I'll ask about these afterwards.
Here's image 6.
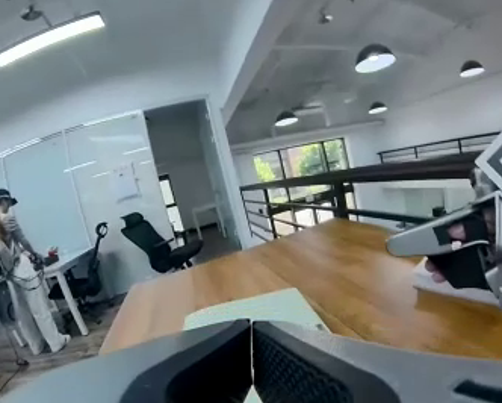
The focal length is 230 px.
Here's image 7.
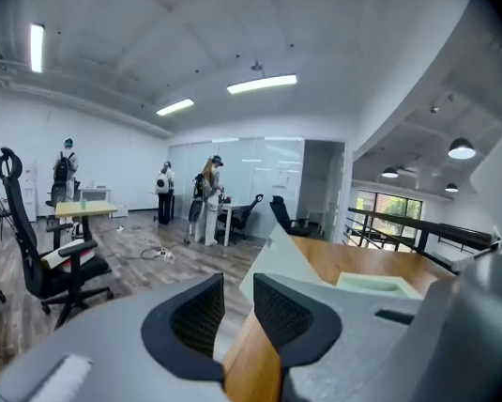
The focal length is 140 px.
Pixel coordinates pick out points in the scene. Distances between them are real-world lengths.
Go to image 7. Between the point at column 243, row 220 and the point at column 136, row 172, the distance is 3.71 m.
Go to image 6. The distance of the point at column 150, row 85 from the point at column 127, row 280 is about 2.70 m.
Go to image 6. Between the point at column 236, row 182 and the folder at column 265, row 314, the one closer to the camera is the folder at column 265, row 314.
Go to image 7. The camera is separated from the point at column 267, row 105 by 3.12 m.
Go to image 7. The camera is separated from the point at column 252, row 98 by 3.22 m.
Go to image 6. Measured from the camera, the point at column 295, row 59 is 4.29 m away.
